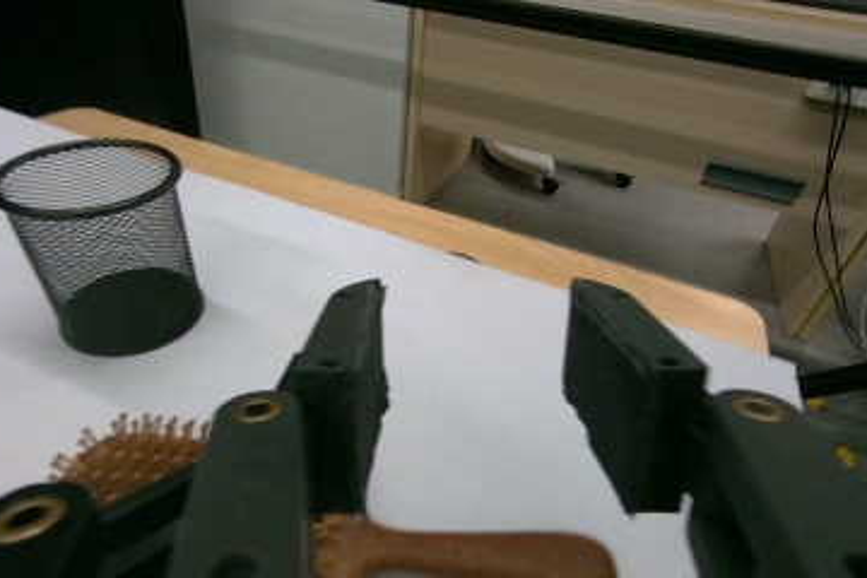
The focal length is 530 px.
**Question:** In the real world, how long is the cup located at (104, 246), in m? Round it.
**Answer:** I'd guess 0.12 m.

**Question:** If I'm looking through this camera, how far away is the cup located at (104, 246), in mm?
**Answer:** Depth: 265 mm.

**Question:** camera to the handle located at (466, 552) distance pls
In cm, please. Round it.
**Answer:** Estimated at 22 cm.

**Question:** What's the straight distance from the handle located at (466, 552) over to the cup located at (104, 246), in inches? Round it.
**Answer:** That's roughly 9 in.

